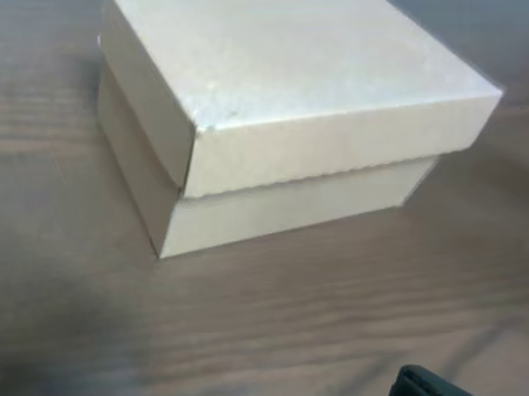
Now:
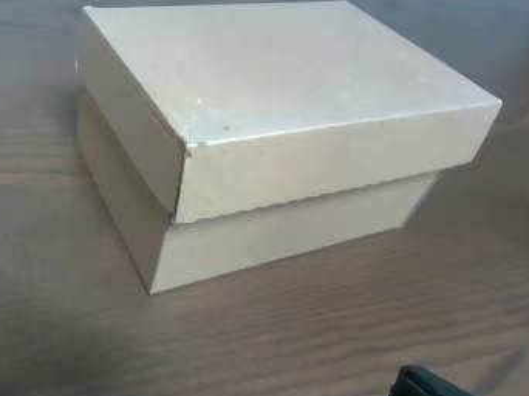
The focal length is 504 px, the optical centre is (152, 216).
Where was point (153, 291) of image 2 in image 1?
[163, 256]
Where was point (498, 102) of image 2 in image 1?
[498, 93]
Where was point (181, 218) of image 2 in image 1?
[190, 193]
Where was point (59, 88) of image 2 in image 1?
[81, 58]
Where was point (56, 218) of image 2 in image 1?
[76, 185]
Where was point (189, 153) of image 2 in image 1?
[198, 136]
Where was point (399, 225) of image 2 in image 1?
[399, 203]
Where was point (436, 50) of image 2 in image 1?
[458, 27]
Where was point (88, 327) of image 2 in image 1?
[103, 286]
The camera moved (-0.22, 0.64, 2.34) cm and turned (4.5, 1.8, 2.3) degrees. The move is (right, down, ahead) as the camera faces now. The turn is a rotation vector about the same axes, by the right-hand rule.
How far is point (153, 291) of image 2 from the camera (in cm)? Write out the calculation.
Same point in image 1: (163, 256)
Lens distortion: small
With the camera's turn undone = (163, 256) rotated by (-4.5, -1.8, -2.3) degrees = (150, 296)
Disparity in y = 296 - 291 = 5 px, too small to triangulate
Estimated depth: about 27.4 cm
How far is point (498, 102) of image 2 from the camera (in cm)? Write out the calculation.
Same point in image 1: (498, 93)
Lens distortion: small
With the camera's turn undone = (498, 93) rotated by (-4.5, -1.8, -2.3) degrees = (466, 123)
Disparity in x = 466 - 498 = -32 px
Pixels from centre = 466 - 152 = 314 px
Depth = (focal length * move right - pixels from centre * move ahead) / disparity = (504 * (-0.22) - 314 * 2.34) / (-32) = (-110.88 - 734.76) / (-32) = -845.64 / (-32) = 26.4 cm
